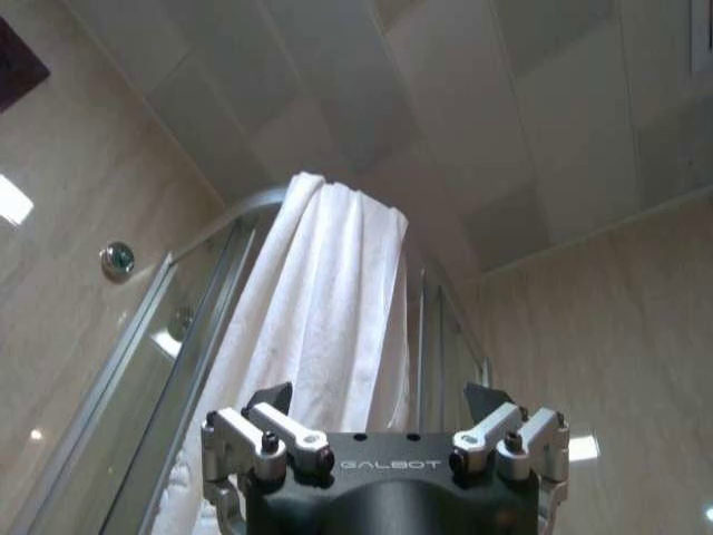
Point 202,192 has a depth from the camera of 152.8 centimeters.
Measured from the camera, point 321,372 is 67.8 centimeters away.
Comparing how far point 23,400 and point 637,402 are from the camera, the farther is point 637,402.
The distance separating point 116,236 and point 23,400 is roughly 44.0 centimeters.
Along the camera's viewing axis, point 61,270 is 104.2 centimeters out.
In this image, the depth of point 459,334 is roughly 122.4 centimeters.
